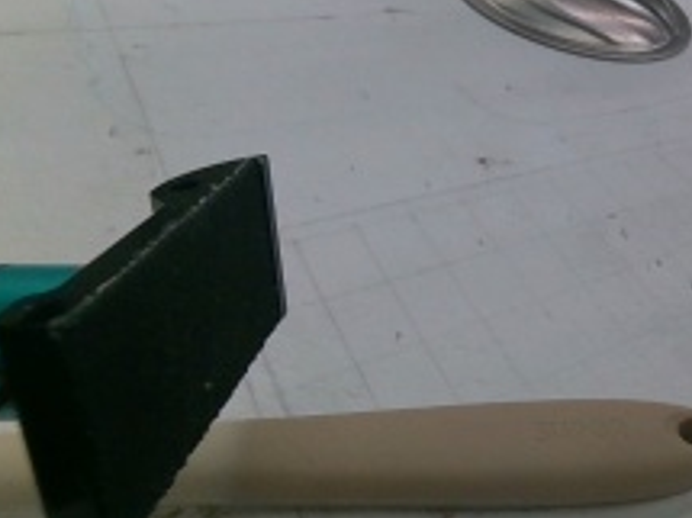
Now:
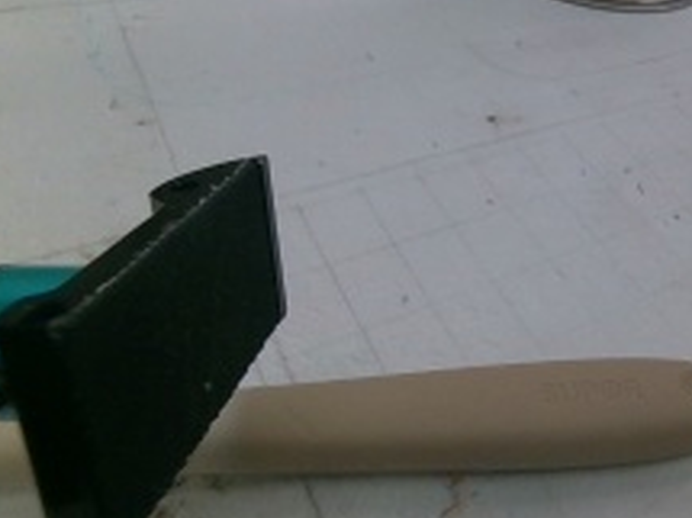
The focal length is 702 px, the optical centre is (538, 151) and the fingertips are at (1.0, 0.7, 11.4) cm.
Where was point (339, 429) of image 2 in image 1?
[336, 462]
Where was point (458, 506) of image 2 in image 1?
out of view
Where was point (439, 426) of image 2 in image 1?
[433, 462]
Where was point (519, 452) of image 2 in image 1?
[510, 489]
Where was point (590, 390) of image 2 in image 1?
[579, 430]
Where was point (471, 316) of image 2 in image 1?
[462, 355]
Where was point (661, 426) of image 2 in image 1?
[645, 466]
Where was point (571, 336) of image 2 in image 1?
[558, 376]
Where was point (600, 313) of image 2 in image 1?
[585, 355]
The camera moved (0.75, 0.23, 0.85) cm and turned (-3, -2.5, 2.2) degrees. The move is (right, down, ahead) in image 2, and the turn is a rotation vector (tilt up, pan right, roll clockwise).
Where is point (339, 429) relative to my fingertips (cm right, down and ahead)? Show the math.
In image 1: (336, 462)
Lens distortion: small
Without the rotation = (336, 462) rotated by (3, 2.5, -2.2) degrees = (384, 423)
Parallax in x = 384 - 339 = 45 px
Pixels from centre = 384 - 538 = -154 px
Depth = (focal length * move right - pixels from centre * move ahead) / parallax = (702 * 0.75 - (-154) * 0.85) / 45 = (526.5 - (-130.9)) / 45 = 657.4 / 45 = 14.6 cm
Right of the camera = (x - centre x) * depth / focal length = (339 - 538) * 14.6 / 702 = -4.1 cm
Down from the camera = (y - centre y) * depth / focal length = (429 - 151) * 14.6 / 702 = 5.8 cm
From the fingertips = (right, down, depth) - fingertips = (-4.1, 5.8, 14.6) - (1.0, 0.7, 11.4) = (-5.1, 5.1, 3.2) cm
Would the fingertips close on that exact spot? no
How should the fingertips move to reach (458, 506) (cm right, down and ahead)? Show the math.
In image 1: out of view, so can't triangulate
Depth by eye ≈ 15.0 cm
Right of the camera = (x - centre x) * depth / focal length = (458 - 538) * 15.0 / 702 = -1.7 cm
Down from the camera = (y - centre y) * depth / focal length = (506 - 151) * 15.0 / 702 = 7.6 cm
From the fingertips = (right, down, depth) - fingertips = (-1.7, 7.6, 15.0) - (1.0, 0.7, 11.4) = (-2.7, 6.9, 3.6) cm
Would the fingertips close on that exact spot? no
